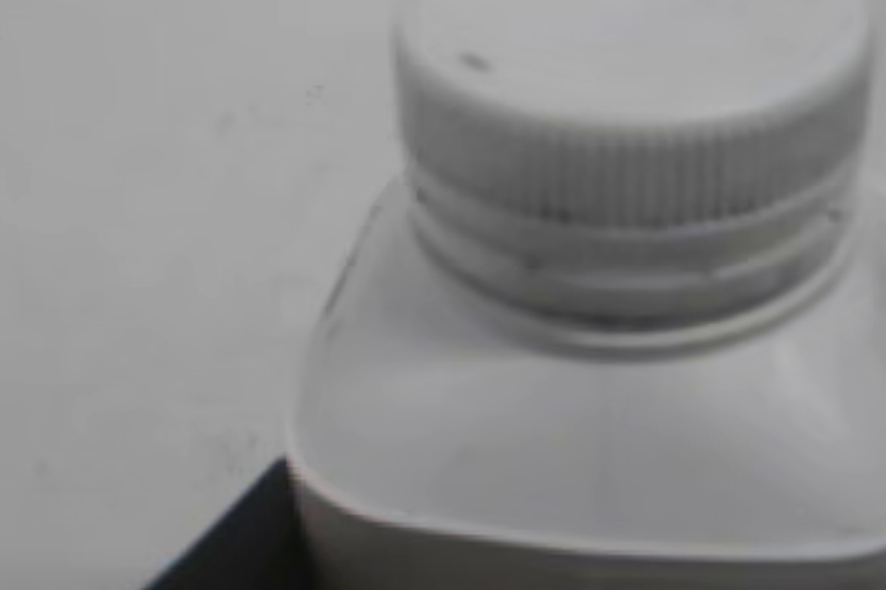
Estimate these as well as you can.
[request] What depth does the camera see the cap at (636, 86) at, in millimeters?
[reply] Roughly 93 millimetres.
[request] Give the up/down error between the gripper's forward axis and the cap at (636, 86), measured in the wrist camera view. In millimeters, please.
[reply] 49 millimetres up in the tool frame.
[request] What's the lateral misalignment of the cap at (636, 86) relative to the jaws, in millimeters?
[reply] Should be 1 millimetre to the right.
